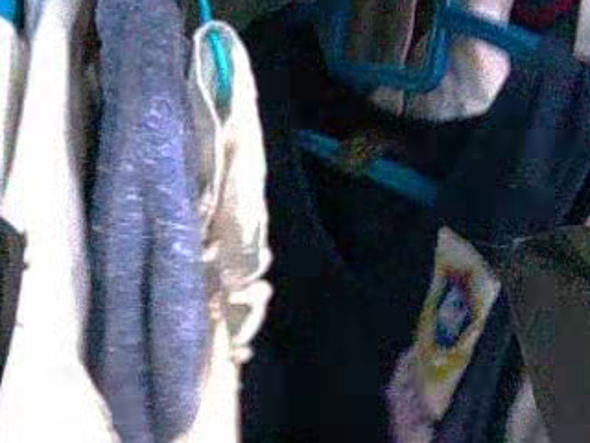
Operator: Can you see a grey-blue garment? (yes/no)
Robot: yes
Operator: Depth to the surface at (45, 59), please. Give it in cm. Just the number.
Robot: 21.4
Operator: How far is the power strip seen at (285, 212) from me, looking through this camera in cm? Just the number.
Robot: no power strip in view
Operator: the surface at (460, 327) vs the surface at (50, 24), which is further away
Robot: surface at (460, 327)
